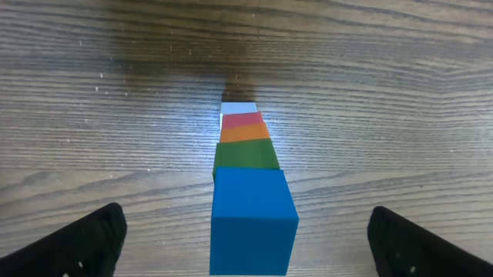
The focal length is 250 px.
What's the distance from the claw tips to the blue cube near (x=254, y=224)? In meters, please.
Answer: about 0.019 m
